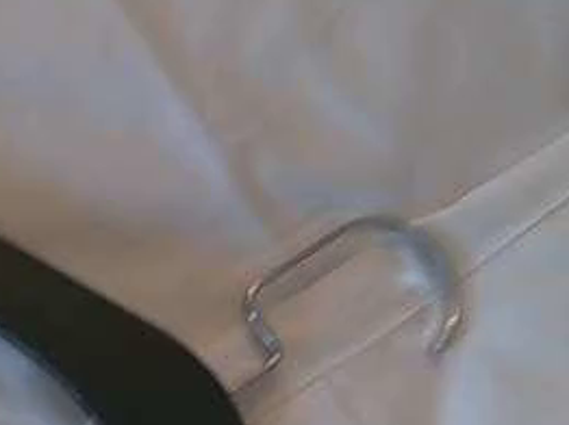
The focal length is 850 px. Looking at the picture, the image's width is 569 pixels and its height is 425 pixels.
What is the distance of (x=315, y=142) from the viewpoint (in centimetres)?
30.3

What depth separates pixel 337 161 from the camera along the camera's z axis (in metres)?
0.304

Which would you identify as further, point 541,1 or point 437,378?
point 541,1

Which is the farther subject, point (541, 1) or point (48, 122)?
point (541, 1)

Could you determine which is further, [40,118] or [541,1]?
[541,1]

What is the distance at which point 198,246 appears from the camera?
0.913 feet

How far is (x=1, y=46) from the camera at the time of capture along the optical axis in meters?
0.268

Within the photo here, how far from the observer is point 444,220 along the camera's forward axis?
0.309 metres

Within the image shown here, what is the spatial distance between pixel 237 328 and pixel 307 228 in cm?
4.3

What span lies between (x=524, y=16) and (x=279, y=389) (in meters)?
0.177

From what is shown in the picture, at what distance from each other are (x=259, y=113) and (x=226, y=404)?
10.0 centimetres

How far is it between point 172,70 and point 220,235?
2.27 inches

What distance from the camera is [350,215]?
299 mm

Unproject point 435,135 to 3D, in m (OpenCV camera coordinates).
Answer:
(0.052, -0.027, 0.321)

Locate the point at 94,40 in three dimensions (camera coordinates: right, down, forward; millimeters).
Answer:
(-63, -57, 280)

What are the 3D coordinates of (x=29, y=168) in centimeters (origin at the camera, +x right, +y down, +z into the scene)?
(-8.1, -1.5, 26.5)

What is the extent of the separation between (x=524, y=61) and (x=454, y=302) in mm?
103

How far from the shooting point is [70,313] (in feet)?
0.797

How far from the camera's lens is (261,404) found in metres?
0.267

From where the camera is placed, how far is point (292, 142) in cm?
29.9
